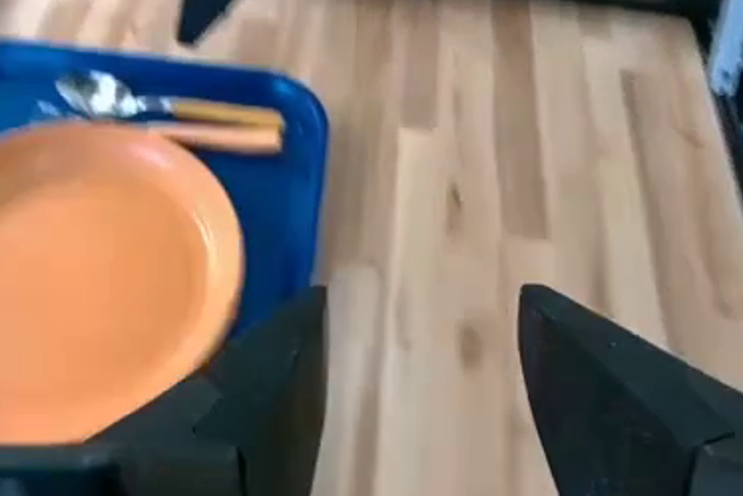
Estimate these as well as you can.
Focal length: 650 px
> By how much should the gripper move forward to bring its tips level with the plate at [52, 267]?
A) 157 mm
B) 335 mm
B
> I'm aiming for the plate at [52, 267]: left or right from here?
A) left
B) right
A
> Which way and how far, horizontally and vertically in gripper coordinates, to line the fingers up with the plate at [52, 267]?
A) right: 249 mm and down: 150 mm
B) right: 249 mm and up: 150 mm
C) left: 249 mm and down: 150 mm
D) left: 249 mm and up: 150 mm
C
